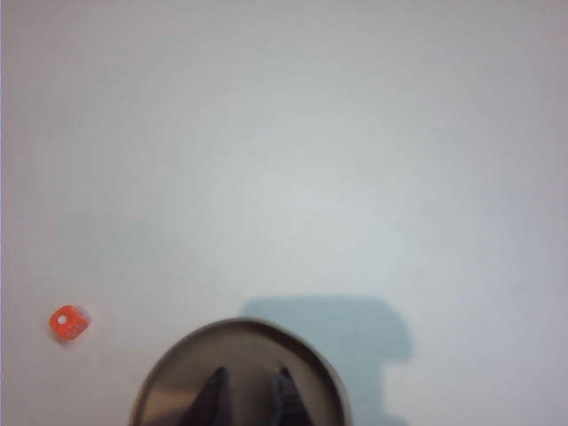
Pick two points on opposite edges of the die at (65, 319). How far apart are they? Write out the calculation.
Real size ≈ 1.6 cm
Edge pixels: (56, 311), (80, 334)
Size in pixels = √((80 − 56)² + (334 − 311)²) = 33 px
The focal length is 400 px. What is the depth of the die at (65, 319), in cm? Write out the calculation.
Distance = focal length × real size ÷ size in pixels = 400 × 1.6 ÷ 33 = 19.4 cm
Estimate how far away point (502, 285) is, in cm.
20.4
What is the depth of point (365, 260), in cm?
21.1
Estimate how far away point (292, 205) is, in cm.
22.5
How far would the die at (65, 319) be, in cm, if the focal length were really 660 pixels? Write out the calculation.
Distance = focal length × real size ÷ size in pixels = 660 × 1.6 ÷ 33 = 32.0 cm
